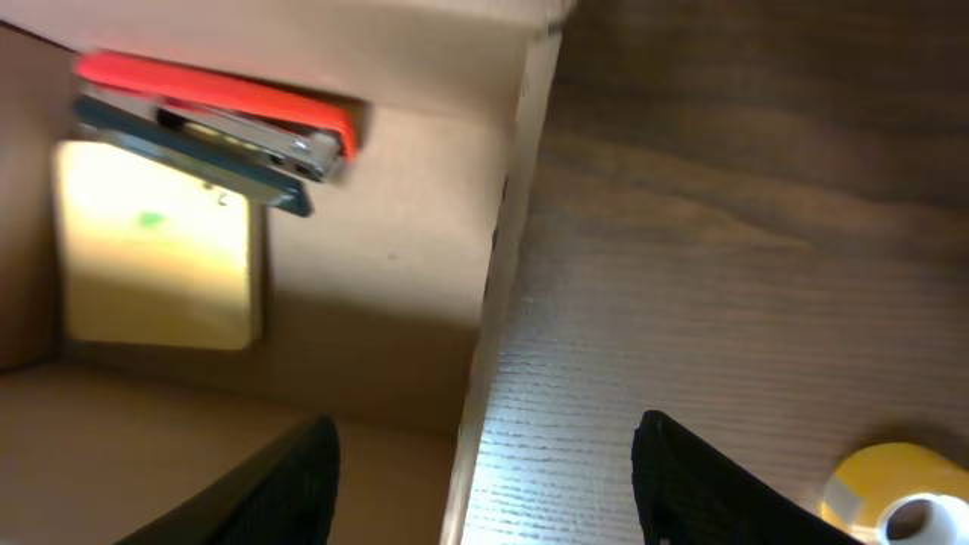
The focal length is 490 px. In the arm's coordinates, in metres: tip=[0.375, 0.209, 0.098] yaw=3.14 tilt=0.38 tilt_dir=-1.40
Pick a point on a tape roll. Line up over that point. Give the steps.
Tape roll: at (894, 482)
Where the gripper would land: (498, 341)
Error right in the image ~ 0.147 m
Error up in the image ~ -0.049 m
Image right, in the arm's axes = (cos(yaw), sin(yaw)) = (cos(3.14), sin(3.14)) = (-1.000, 0.002)
Image up, in the arm's axes = (-sin(yaw), cos(yaw)) = (-0.002, -1.000)
Move = error right * image right + error up * image up = 0.147 * (-1.000, 0.002) + (-0.049) * (-0.002, -1.000) = (-0.147, 0.049) m
Goal = tip + move = (0.375, 0.209) + (-0.147, 0.049) = (0.228, 0.258) m
Distance to move = sqrt((-0.147)**2 + 0.049**2) = 0.155 m
Already lined up (within 0.02 m)? 0.155 >= 0.02, so no
